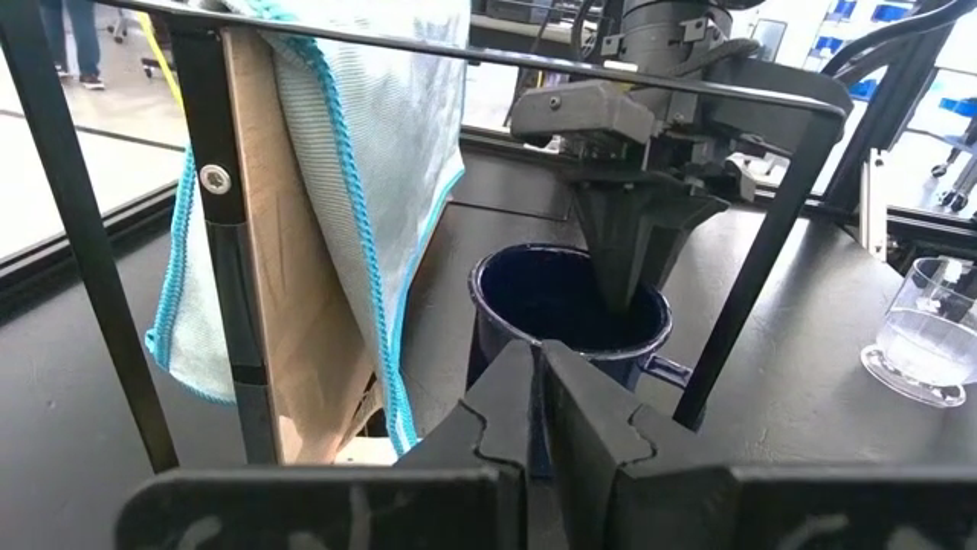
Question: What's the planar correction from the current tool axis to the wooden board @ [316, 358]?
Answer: Aligning the claw with the wooden board @ [316, 358] in the gripper frame takes 78 mm left and 37 mm down.

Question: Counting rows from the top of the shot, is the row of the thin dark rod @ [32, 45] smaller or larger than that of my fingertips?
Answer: The row number is smaller for the thin dark rod @ [32, 45].

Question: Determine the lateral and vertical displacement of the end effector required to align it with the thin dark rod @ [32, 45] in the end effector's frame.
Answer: Adjust 112 mm left and 67 mm up.

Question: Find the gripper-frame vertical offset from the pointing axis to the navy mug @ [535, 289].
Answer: The gripper's vertical error to the navy mug @ [535, 289], expressed in its own frame, is 50 mm down.

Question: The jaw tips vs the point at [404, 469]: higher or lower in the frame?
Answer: The jaw tips are higher in the frame.

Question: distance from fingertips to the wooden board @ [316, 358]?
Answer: It's 112 mm.

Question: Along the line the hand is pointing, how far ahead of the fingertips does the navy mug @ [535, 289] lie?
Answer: Estimated 178 mm.

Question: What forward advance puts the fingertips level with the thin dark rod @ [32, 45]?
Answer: The thin dark rod @ [32, 45] is 23 mm ahead.

